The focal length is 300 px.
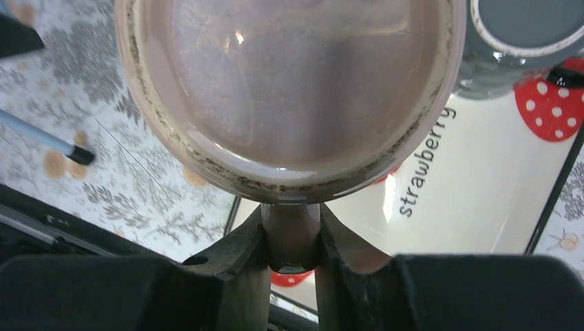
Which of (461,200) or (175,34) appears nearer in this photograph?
(175,34)

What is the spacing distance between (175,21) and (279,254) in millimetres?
80

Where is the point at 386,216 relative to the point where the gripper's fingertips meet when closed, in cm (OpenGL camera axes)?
(9.0, -2.7, -13.8)

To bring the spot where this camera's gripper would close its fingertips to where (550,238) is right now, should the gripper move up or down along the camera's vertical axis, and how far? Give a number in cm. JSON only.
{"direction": "down", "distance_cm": 4.3}

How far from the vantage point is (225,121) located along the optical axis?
7.5cm

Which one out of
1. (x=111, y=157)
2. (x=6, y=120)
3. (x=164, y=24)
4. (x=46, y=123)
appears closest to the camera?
(x=164, y=24)

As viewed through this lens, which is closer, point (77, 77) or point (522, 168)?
point (522, 168)

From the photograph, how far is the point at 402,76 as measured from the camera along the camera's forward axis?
2.93 inches

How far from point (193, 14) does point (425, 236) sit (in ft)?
0.902

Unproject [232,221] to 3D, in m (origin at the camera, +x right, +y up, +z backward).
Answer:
(-0.066, -0.056, -0.317)

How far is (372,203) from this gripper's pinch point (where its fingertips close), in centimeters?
16.1

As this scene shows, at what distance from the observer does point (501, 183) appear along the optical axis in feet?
0.860

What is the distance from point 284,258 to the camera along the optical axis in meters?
0.109

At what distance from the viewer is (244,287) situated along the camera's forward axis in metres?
0.068

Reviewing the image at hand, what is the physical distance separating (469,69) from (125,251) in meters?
0.410

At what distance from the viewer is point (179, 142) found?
7.1 cm

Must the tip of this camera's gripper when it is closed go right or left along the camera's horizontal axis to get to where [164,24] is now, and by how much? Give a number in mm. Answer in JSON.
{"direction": "left", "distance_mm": 29}

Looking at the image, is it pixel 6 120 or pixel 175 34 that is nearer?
pixel 175 34

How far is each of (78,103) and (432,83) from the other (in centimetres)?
44.0

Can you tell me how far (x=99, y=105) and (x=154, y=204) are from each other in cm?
14.5

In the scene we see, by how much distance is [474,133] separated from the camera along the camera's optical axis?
10.52 inches

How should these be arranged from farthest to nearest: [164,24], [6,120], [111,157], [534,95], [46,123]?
[46,123] → [111,157] → [6,120] → [534,95] → [164,24]

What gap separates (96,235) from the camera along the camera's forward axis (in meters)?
0.380

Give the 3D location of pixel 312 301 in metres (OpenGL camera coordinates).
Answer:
(0.018, -0.136, -0.305)

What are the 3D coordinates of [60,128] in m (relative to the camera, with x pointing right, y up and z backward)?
(-0.308, 0.053, -0.387)

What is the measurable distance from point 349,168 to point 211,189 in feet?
0.921

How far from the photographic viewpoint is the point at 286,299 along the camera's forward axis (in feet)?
1.019
